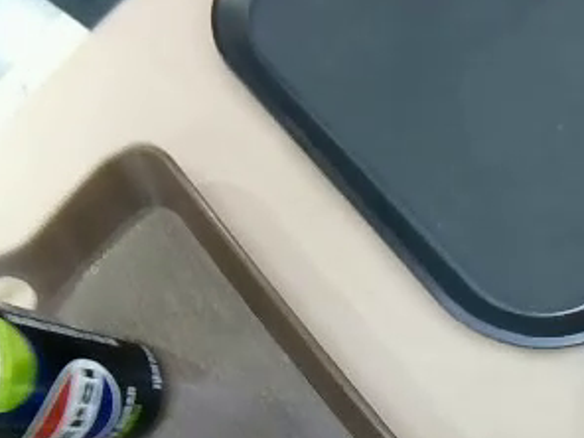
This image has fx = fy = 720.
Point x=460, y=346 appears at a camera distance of 288 mm.
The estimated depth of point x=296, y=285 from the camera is 318 mm.
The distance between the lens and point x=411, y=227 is 305 mm.
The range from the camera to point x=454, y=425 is 281 mm.
